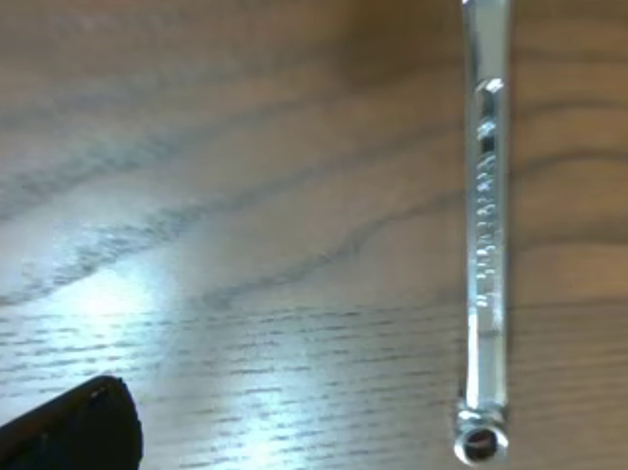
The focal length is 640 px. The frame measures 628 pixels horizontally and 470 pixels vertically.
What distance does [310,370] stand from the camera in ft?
0.616

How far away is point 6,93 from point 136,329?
0.068 m

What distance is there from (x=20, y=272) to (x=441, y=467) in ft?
0.434

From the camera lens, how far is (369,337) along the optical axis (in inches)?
7.20

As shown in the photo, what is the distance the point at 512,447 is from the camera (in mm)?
196

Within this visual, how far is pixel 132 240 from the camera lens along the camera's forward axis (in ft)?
0.573

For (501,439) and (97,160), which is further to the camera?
(501,439)

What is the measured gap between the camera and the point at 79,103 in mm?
161

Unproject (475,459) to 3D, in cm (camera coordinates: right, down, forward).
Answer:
(4.9, 6.7, 19.0)

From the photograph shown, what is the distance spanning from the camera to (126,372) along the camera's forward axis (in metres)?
0.190

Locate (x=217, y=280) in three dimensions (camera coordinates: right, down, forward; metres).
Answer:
(-0.025, 0.012, 0.178)

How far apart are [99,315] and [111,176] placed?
4.0 centimetres

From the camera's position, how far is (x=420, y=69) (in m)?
0.153

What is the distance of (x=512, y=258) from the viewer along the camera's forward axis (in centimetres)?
17.2

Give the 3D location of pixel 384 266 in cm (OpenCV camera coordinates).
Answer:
(2.0, 0.8, 17.4)

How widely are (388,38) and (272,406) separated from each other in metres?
0.110

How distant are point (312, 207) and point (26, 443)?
3.89 inches

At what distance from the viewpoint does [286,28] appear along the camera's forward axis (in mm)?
151

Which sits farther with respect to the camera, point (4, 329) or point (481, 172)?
point (4, 329)

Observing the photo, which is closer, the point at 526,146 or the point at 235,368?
the point at 526,146

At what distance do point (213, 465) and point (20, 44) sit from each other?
0.127 m
